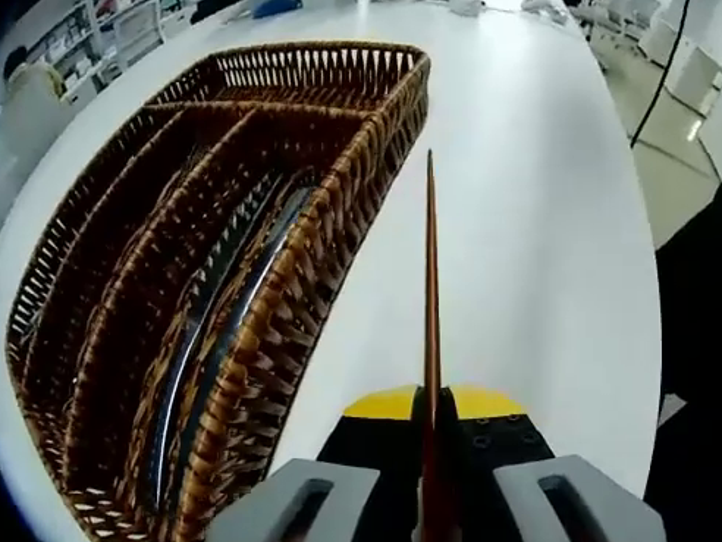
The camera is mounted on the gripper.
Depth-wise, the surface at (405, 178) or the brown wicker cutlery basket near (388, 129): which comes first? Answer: The brown wicker cutlery basket near (388, 129)
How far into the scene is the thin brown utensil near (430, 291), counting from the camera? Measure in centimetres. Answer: 14.4 centimetres
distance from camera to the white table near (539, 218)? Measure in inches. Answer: 6.2 inches
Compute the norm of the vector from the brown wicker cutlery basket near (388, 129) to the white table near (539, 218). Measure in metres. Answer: 0.101 metres
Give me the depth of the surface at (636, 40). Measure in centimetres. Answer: 192.9 centimetres
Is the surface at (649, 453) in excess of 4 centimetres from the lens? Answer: Yes
